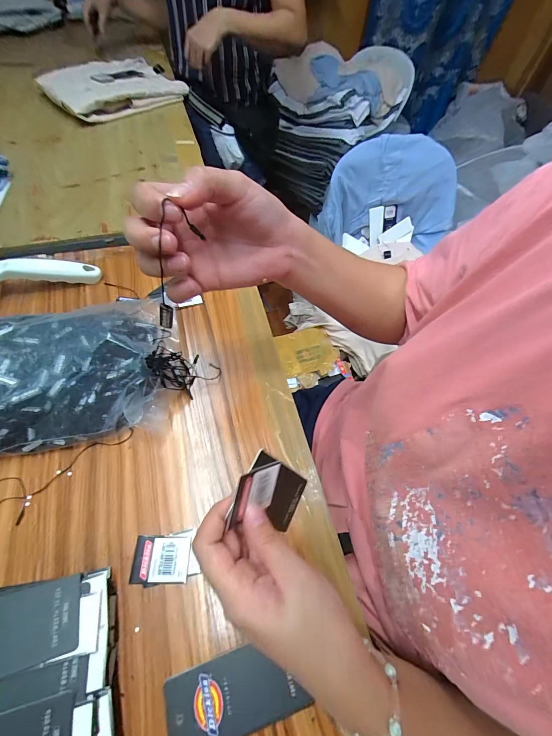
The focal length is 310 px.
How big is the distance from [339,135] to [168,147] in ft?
3.087

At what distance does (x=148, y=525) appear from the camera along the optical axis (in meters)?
0.296

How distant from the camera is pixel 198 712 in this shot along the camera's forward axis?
23.2cm

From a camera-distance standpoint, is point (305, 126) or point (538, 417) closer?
point (538, 417)

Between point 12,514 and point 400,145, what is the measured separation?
1.134 metres

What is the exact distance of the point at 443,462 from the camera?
22.0cm

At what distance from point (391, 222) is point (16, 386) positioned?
3.491 feet

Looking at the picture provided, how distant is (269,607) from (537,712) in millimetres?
140

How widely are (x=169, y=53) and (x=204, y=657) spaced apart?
1281 millimetres

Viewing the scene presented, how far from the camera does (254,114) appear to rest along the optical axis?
3.042ft

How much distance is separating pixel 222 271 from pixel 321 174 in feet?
4.443

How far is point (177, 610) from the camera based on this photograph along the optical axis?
264 mm

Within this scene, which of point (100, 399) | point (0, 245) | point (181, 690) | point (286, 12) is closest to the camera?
point (181, 690)

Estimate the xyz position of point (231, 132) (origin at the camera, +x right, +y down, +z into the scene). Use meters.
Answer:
(-0.126, -0.662, 0.865)

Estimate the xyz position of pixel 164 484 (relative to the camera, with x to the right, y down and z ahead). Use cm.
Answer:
(-11.6, 12.1, 31.8)

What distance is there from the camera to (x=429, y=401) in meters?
0.225

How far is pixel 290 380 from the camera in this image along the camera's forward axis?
0.874 meters

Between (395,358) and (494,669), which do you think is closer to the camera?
(494,669)

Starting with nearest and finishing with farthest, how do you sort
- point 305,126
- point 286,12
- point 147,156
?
1. point 147,156
2. point 286,12
3. point 305,126

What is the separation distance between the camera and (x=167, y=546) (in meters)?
0.286

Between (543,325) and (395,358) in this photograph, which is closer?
(543,325)

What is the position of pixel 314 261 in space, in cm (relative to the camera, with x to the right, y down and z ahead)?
(3.2, -9.0, 26.0)

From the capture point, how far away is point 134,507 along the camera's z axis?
305mm
